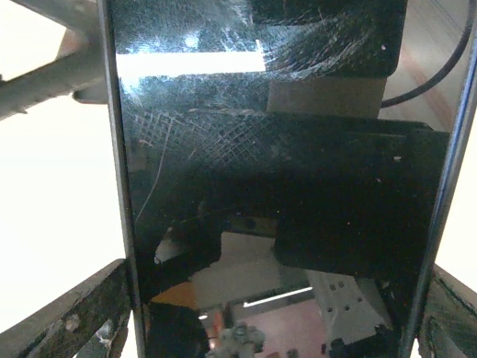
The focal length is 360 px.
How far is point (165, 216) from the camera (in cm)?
9.0
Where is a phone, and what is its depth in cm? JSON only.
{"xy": [279, 202], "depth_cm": 8.7}
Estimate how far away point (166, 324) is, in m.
0.097
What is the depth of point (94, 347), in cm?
8.3
